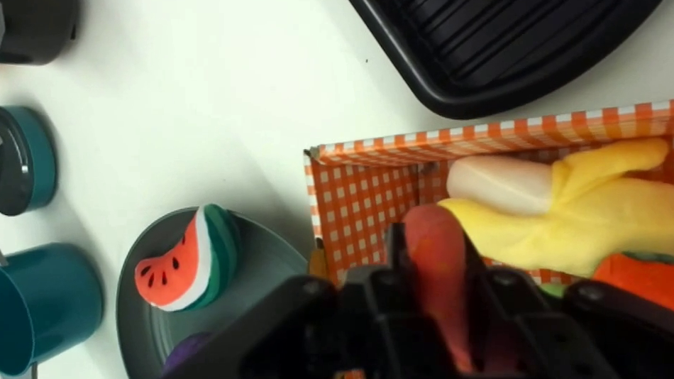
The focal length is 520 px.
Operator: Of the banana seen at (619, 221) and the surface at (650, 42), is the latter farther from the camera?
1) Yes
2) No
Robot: 1
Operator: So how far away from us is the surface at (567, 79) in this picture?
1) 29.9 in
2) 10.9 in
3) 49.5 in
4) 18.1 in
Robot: 2
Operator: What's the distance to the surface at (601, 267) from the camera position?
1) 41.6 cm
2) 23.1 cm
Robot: 2
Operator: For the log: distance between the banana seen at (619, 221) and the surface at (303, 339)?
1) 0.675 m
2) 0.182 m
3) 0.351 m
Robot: 2
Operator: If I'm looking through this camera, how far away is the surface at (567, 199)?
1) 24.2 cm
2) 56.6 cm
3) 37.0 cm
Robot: 1
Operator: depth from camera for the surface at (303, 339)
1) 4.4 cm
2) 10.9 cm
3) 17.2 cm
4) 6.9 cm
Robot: 2
